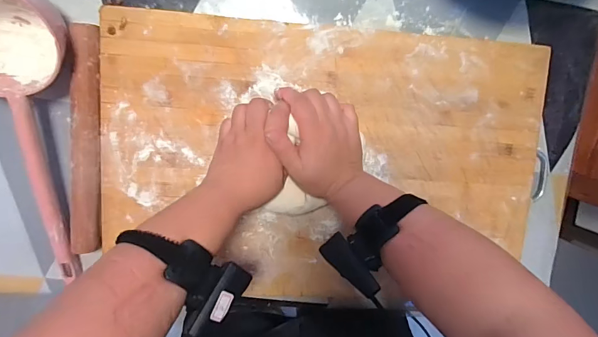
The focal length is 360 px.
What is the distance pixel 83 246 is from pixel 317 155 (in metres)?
0.303

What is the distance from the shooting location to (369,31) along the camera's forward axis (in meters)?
0.429

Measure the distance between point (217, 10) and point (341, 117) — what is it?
19.9 centimetres

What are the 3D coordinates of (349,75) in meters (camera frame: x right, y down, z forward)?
(0.063, -0.115, 0.439)

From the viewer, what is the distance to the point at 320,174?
38.1cm

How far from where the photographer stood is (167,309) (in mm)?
280

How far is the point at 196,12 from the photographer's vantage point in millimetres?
430

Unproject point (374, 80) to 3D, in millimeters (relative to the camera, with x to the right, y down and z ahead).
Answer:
(95, -111, 442)

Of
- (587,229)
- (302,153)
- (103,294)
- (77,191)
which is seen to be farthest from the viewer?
(587,229)

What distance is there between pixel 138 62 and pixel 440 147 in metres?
0.387

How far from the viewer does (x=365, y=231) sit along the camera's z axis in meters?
0.354

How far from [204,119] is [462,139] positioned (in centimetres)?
33.1

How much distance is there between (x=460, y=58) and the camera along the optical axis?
44.3cm

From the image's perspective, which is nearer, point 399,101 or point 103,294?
point 103,294

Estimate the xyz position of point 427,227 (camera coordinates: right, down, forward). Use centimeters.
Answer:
(11.4, 5.1, 31.6)

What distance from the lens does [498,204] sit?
0.488 m

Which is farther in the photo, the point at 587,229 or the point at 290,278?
the point at 587,229

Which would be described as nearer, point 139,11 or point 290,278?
point 139,11

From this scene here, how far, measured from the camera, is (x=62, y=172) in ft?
1.512

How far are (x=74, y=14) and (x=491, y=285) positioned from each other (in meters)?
0.509

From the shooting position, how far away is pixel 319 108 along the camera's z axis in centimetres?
39.7

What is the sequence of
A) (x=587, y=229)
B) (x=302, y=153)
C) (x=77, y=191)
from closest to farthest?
1. (x=302, y=153)
2. (x=77, y=191)
3. (x=587, y=229)

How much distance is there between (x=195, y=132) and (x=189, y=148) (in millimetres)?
20
